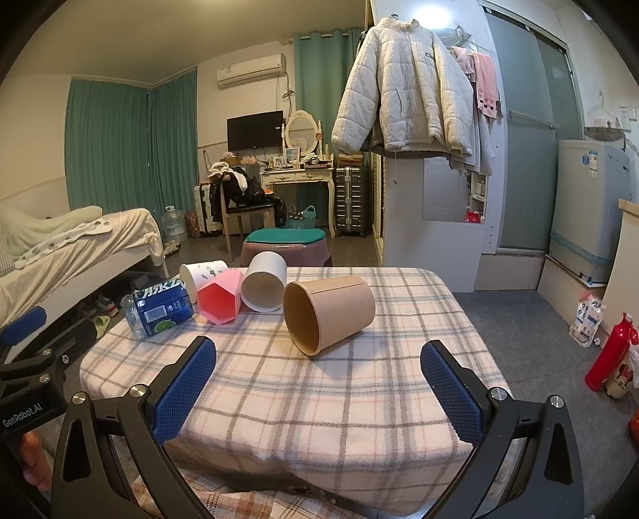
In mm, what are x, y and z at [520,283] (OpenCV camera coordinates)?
(1397, 107, 1283)

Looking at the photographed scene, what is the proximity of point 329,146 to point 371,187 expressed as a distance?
679 mm

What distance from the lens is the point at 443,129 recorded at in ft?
2.76

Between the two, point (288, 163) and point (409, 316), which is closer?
point (409, 316)

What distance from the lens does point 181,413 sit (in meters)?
0.07

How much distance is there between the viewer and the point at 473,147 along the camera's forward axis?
929 millimetres

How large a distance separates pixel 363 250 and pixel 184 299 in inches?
75.93

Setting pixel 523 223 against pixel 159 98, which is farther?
pixel 159 98

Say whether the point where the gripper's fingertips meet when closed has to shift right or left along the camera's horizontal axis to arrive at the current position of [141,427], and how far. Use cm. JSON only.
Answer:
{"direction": "left", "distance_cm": 5.2}

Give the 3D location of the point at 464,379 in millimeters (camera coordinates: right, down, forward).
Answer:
(53, 40, 72)

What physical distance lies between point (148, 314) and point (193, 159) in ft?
11.07

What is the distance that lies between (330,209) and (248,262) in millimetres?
1664

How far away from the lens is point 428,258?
1.29 metres

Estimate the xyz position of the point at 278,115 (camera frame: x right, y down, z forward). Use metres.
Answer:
(-0.480, -1.773, 2.448)

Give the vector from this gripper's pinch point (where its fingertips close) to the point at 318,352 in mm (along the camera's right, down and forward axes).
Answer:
(-2, 58, 137)

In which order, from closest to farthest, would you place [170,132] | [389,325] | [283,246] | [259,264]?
[389,325]
[259,264]
[283,246]
[170,132]

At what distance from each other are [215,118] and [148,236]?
206.7cm

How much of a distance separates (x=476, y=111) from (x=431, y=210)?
64.1 centimetres

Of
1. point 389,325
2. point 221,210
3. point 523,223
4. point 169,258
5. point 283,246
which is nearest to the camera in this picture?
point 389,325

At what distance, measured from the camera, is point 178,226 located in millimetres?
2616

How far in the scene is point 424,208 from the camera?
1245 millimetres

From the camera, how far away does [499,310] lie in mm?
1143

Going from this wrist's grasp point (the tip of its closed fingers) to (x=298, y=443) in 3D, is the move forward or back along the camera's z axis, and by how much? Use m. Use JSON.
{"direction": "forward", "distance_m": 0.043}

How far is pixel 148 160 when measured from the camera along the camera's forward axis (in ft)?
9.39

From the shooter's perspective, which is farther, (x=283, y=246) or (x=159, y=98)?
(x=159, y=98)

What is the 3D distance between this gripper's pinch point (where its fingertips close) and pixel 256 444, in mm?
136

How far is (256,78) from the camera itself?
2302mm
